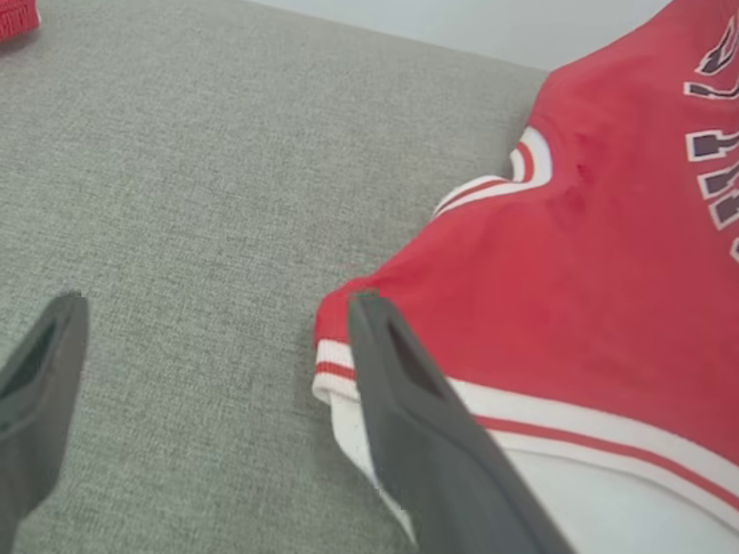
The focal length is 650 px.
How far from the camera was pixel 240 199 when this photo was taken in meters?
0.24

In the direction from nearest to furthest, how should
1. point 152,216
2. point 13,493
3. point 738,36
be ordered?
1. point 13,493
2. point 152,216
3. point 738,36

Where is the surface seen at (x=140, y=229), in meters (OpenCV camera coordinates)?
(-0.079, -0.017, 0.216)

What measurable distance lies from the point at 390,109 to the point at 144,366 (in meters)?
0.20

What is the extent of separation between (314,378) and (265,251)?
2.35 inches

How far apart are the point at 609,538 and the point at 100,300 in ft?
0.50

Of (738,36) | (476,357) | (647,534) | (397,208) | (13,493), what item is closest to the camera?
(13,493)

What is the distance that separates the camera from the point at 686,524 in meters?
0.18

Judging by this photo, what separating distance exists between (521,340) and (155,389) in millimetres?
110

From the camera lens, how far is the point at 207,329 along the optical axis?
195mm

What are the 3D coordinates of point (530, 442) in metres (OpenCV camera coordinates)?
(0.042, 0.045, 0.186)

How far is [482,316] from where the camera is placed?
0.21 meters

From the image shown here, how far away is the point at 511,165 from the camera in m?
0.29

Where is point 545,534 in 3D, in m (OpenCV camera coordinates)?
(0.017, 0.026, 0.070)

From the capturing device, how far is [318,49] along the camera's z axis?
37.3 centimetres

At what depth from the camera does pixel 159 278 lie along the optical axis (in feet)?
0.67

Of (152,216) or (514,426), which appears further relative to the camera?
(152,216)

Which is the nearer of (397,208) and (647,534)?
(647,534)

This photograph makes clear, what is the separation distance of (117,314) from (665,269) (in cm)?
18.1

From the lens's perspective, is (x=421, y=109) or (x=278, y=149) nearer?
(x=278, y=149)

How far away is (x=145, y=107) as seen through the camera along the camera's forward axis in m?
0.27

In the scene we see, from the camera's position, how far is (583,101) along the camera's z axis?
0.30 m
